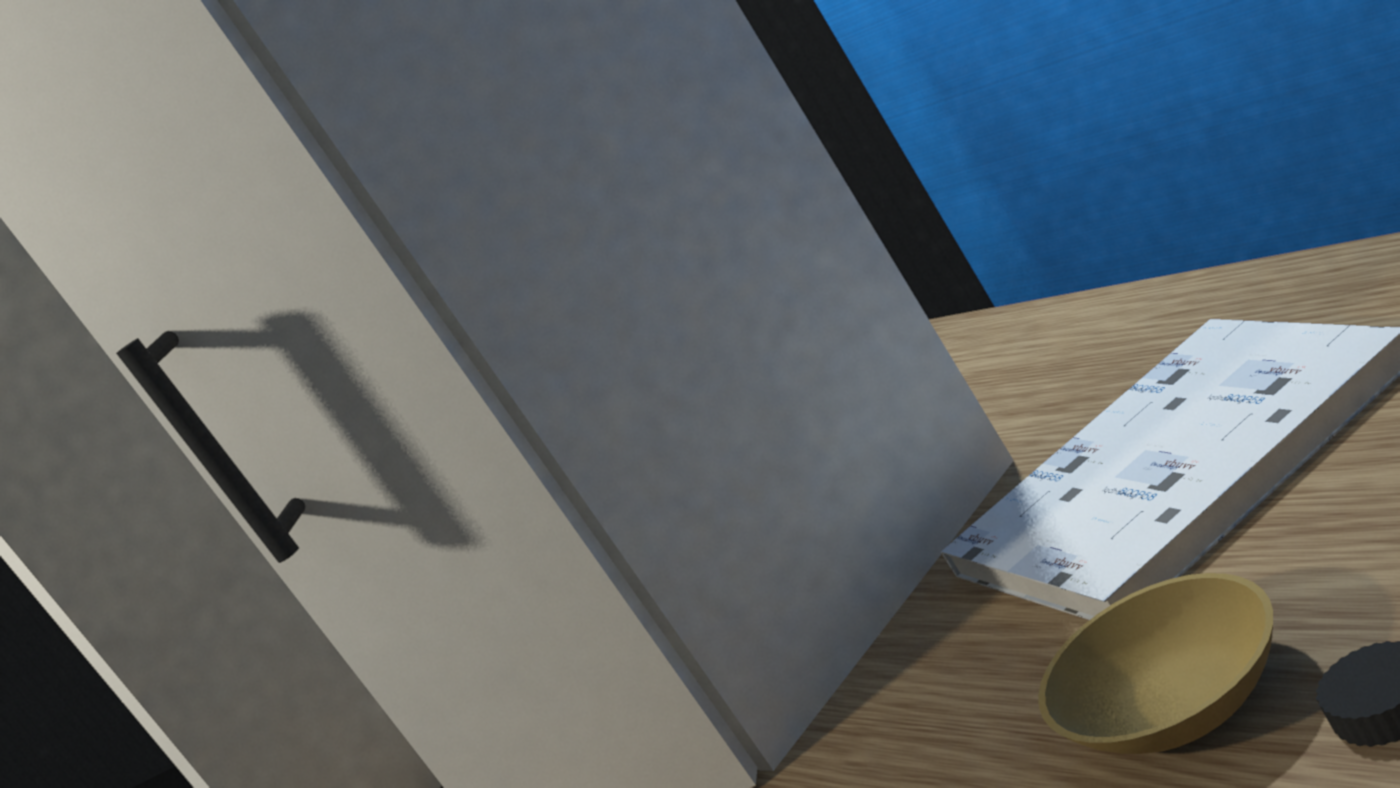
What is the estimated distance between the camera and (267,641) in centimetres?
93.1

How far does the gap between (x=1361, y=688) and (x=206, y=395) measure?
480 millimetres

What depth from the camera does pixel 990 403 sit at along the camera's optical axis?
40.19 inches

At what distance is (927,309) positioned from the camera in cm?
366.2

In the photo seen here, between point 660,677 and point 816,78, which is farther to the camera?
point 816,78

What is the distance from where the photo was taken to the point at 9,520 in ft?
2.771

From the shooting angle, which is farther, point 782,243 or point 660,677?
point 782,243

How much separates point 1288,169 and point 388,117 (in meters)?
0.708

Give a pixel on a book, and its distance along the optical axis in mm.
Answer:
(1176, 462), 794 mm

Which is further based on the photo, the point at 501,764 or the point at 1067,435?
the point at 1067,435

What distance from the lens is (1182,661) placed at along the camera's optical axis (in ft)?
2.233

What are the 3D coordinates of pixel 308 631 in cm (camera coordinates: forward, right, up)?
(95.1, -21.9, -13.3)

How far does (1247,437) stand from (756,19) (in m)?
2.796

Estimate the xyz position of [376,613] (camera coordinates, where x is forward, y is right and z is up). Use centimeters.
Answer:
(77.3, -14.7, -10.0)

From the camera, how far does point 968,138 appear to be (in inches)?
53.48

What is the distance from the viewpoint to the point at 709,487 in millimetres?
797

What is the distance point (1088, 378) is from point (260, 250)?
48.6 centimetres

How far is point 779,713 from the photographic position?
804mm
